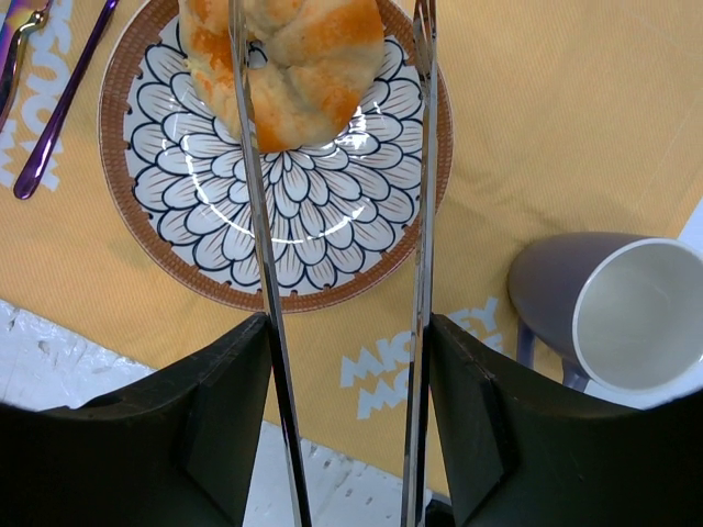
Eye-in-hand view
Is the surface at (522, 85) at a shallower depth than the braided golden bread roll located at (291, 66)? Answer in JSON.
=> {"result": false}
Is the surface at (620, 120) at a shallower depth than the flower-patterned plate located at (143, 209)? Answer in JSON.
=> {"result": false}
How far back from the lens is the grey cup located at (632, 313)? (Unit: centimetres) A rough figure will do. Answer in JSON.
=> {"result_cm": 26}
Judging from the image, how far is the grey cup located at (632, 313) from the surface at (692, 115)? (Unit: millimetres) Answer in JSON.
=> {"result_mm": 155}
